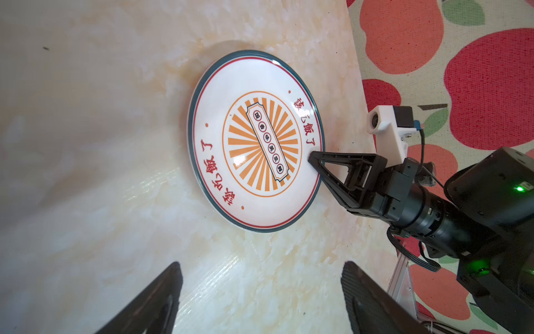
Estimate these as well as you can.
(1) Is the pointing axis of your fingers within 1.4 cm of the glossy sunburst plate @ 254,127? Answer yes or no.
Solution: no
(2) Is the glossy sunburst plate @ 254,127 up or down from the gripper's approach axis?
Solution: up
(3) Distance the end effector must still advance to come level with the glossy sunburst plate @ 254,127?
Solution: 14.2 cm
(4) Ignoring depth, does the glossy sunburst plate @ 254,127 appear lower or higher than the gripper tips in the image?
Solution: higher
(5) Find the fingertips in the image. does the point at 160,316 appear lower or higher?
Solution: lower
